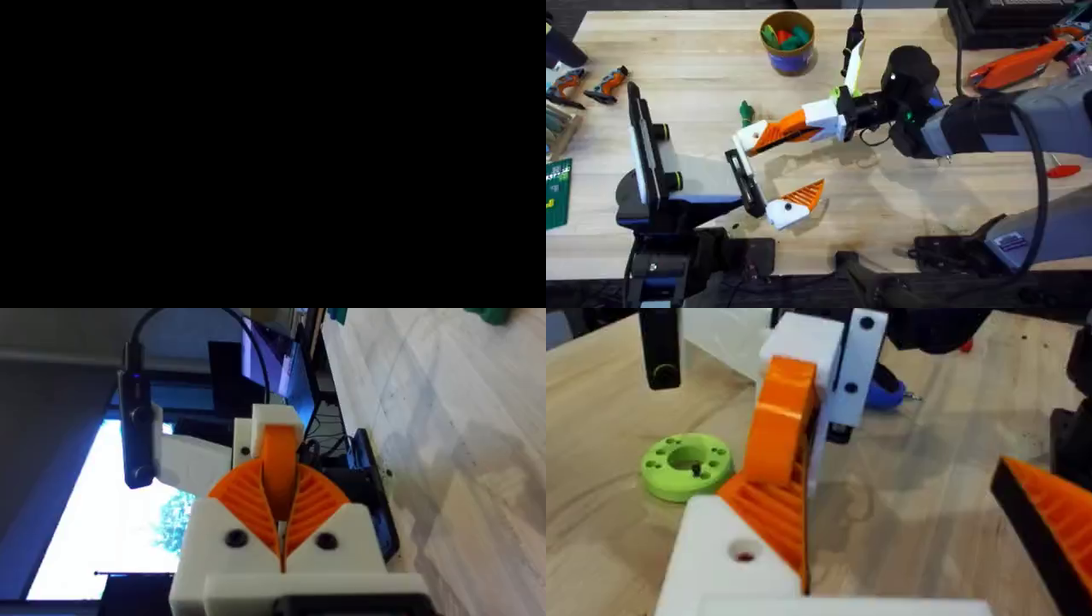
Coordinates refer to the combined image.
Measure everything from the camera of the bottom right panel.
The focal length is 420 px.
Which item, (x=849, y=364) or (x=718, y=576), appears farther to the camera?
(x=849, y=364)

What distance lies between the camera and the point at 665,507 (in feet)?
1.253

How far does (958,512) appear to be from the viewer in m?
0.409

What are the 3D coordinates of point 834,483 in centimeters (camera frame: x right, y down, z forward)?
(1.6, 2.2, 42.5)

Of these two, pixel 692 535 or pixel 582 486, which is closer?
pixel 692 535

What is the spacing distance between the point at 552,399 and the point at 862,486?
398 mm

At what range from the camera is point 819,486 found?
0.422 m

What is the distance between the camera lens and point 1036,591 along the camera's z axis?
346mm

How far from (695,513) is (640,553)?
0.697ft

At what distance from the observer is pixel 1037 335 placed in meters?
0.789

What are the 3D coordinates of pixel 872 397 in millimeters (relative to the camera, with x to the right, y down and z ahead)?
(66, -80, 520)

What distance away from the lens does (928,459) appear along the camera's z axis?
47.0 cm

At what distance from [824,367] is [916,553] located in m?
0.238

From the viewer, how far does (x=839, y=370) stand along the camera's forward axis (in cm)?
23.4

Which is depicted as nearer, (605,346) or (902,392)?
(902,392)

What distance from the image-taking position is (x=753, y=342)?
0.858 ft

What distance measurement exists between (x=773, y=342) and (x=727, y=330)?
0.099 m
